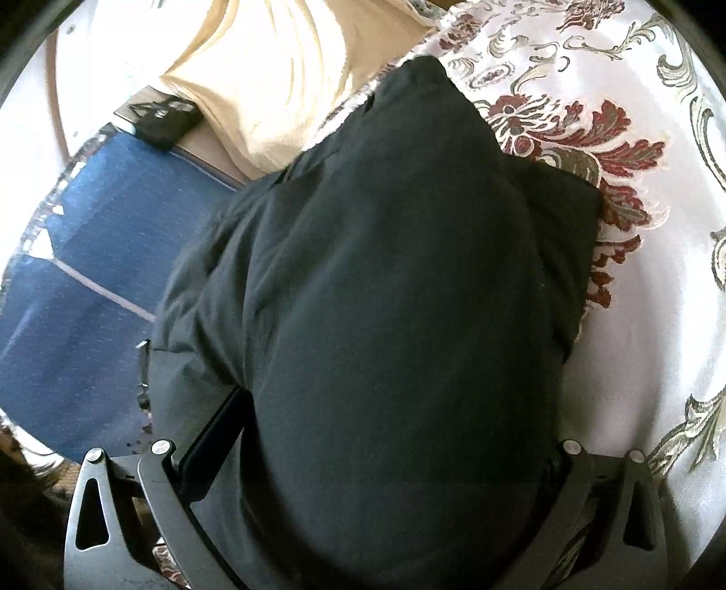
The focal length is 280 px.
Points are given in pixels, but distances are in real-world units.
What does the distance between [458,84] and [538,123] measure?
0.173 metres

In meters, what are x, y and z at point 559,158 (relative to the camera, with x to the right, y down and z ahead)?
(0.098, -0.074, 0.100)

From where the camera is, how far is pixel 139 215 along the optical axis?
881 millimetres

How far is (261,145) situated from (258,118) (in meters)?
0.144

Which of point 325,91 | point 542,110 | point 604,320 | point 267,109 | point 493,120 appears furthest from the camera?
point 267,109

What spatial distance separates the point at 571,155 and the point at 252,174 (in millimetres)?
1475

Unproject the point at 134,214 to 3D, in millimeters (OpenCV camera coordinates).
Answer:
(-993, -404, 865)

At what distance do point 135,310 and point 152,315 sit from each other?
0.253ft

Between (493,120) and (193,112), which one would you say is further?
(193,112)

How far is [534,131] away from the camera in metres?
0.117

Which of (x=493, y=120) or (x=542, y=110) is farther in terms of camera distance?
(x=493, y=120)

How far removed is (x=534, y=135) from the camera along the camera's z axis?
0.382 ft

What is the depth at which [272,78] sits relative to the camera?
88.5 cm

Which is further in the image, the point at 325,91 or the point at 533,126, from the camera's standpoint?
the point at 325,91

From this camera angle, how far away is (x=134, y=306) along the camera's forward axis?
0.833 m

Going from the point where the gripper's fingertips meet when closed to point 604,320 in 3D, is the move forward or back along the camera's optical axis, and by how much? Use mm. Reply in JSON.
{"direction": "back", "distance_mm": 62}

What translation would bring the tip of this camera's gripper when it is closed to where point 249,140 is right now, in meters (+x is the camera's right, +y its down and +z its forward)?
(-0.537, -0.818, 0.941)

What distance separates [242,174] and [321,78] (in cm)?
69.0

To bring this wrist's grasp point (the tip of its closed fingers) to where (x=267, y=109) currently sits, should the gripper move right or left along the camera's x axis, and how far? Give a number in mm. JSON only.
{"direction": "left", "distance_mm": 425}

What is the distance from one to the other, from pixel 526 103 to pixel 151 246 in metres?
1.267

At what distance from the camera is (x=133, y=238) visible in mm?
854

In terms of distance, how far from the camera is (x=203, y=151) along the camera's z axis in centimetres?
115.8

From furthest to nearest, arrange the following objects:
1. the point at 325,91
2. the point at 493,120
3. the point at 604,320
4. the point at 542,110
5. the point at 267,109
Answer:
the point at 267,109, the point at 325,91, the point at 493,120, the point at 542,110, the point at 604,320

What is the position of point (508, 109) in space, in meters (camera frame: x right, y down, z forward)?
(0.103, -0.140, 0.142)

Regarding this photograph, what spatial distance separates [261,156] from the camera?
1100mm

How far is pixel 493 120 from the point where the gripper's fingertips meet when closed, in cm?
19.4

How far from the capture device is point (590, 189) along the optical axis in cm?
7.9
